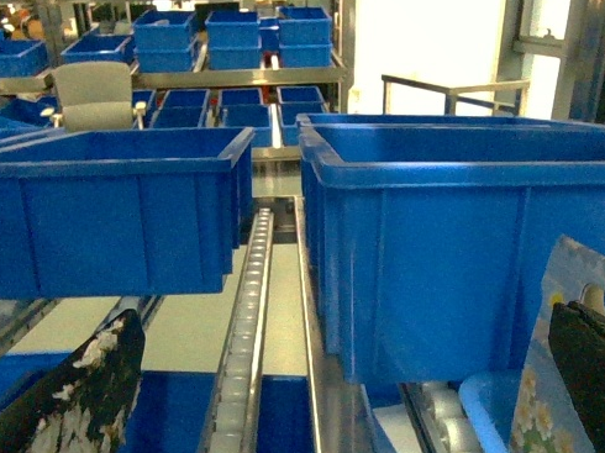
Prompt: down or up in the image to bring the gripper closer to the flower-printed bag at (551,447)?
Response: down

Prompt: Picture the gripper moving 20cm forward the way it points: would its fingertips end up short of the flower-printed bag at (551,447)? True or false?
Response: false

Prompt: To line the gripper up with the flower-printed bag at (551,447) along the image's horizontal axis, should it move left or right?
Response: right

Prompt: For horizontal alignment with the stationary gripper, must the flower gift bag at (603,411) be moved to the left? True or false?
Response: true

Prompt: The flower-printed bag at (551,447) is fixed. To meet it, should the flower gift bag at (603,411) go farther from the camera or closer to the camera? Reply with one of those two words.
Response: farther

